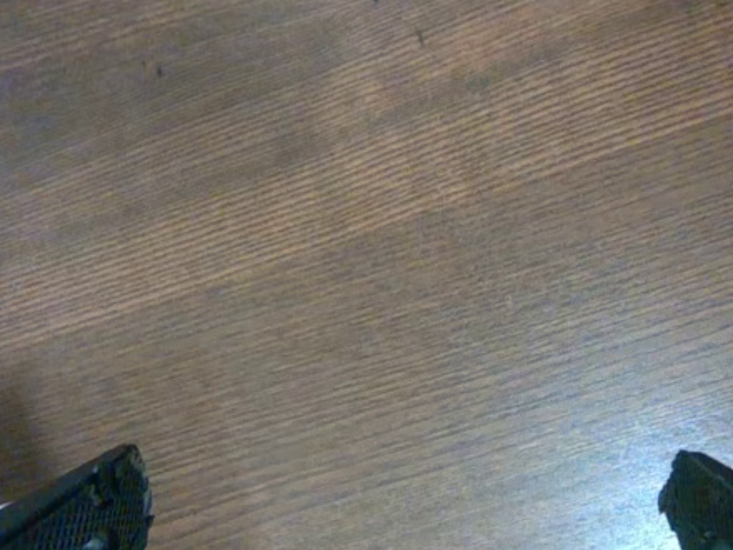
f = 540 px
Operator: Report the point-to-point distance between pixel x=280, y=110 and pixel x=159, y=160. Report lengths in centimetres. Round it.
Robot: 6 cm
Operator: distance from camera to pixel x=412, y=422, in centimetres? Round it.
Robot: 22 cm
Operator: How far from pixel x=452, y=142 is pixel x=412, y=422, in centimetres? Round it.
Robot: 12 cm
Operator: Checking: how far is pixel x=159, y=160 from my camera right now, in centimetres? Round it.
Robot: 23 cm
